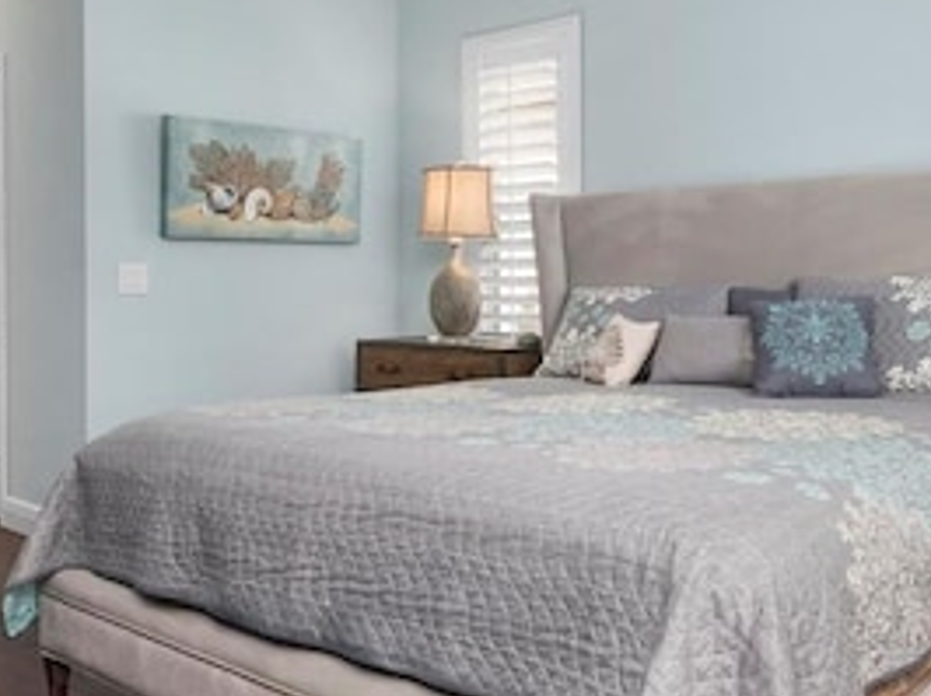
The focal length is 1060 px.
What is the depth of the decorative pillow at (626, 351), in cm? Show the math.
Endpoints: (636, 319), (607, 387)
Real span ≈ 25.7 cm
Span in the image = √((636 - 607)² + (387 - 319)²) = 74 px
Depth = focal length × real span / span in the image = 1060 × 25.7 / 74 = 368.1 cm
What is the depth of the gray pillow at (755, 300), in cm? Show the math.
Endpoints: (726, 297), (795, 297)
Real span ≈ 23.8 cm
Span in the image = 795 - 726 = 69 px
Depth = focal length × real span / span in the image = 1060 × 23.8 / 69 = 365.6 cm
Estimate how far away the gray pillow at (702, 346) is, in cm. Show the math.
Endpoints: (652, 356), (755, 355)
Real span ≈ 34.3 cm
Span in the image = √((755 - 652)² + (356 - 355)²) = 103 px
Depth = focal length × real span / span in the image = 1060 × 34.3 / 103 = 353.0 cm
